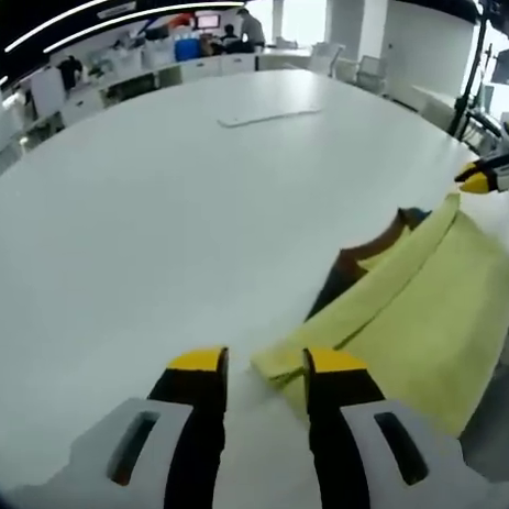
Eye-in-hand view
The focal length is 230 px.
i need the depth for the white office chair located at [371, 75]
Approximately 2420 millimeters.

